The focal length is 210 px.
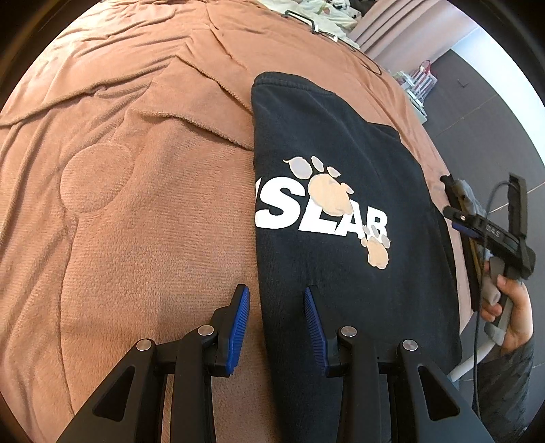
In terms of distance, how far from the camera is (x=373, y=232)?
0.17 m

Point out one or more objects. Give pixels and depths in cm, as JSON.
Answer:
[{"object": "dark navy printed garment", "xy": [340, 211], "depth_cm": 15.3}, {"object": "navy shirt", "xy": [340, 190], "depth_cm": 16.2}]

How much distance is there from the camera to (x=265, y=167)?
0.14 meters

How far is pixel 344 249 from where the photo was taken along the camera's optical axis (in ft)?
0.47

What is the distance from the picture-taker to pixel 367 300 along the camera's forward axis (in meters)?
0.14

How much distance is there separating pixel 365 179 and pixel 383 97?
1.334ft

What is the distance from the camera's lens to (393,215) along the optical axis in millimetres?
197

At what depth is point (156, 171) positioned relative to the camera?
114 millimetres

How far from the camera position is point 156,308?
0.307 ft

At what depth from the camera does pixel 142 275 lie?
9.6cm

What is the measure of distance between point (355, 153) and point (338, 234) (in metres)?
0.10

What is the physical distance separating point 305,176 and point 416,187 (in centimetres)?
19.3

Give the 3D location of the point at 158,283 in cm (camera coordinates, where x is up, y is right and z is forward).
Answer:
(-2.5, -6.2, 9.9)

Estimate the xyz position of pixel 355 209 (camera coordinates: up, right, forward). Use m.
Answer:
(0.023, 0.068, 0.165)

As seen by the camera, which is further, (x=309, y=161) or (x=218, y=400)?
(x=309, y=161)

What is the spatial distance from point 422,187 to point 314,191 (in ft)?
0.69

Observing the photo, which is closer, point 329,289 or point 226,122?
point 329,289
